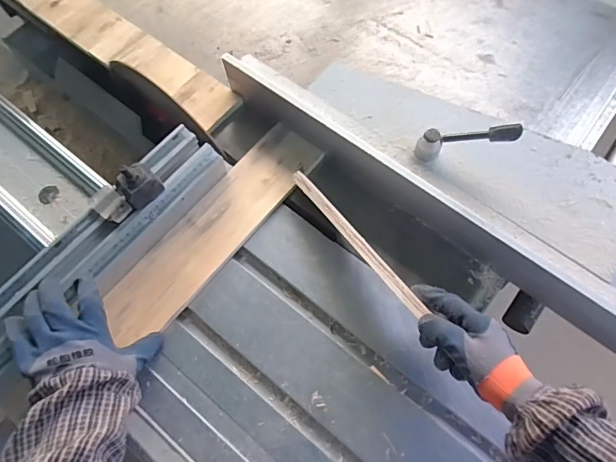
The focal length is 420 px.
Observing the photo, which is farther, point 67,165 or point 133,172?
point 67,165

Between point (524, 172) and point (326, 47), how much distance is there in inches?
15.17

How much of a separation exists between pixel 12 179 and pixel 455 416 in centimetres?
79.8

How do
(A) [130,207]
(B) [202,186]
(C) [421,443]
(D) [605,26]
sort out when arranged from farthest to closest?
(D) [605,26] → (B) [202,186] → (A) [130,207] → (C) [421,443]

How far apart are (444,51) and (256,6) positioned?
0.343m

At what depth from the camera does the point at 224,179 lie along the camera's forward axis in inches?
24.19

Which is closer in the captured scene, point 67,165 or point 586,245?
point 586,245

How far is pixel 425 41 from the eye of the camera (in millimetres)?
718

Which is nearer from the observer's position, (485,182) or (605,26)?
(485,182)

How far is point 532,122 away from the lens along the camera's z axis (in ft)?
2.106

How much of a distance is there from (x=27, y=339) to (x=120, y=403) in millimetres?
129

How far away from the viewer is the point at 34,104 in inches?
36.08

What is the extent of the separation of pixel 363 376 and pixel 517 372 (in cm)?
18.4

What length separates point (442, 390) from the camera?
1.663 feet

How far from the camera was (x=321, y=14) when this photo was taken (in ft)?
2.489

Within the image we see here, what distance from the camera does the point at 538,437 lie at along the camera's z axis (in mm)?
348

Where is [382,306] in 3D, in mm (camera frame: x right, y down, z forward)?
(98, 98, 552)

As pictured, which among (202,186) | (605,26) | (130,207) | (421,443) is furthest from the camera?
(605,26)

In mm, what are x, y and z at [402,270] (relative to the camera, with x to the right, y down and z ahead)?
(130, 54, 574)

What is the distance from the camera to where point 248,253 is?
1.931 feet

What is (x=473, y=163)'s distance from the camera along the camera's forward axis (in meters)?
0.571

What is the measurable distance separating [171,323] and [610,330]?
0.529 metres

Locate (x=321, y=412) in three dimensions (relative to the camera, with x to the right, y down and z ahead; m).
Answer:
(0.016, 0.216, 0.501)
